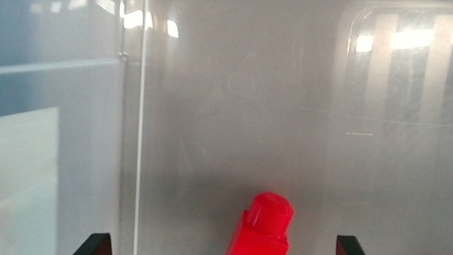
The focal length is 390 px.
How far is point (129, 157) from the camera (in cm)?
26.3
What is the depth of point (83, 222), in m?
0.27
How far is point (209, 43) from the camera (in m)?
0.25
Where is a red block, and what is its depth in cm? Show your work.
Position in the image: (259, 245)
Edges: (235, 231), (285, 253)
Apparent size = √((285 - 235)² + (253 - 231)²) = 55 px
Actual size ≈ 3.2 cm
Depth = focal length × actual size / apparent size = 390 × 3.2 / 55 = 22.7 cm
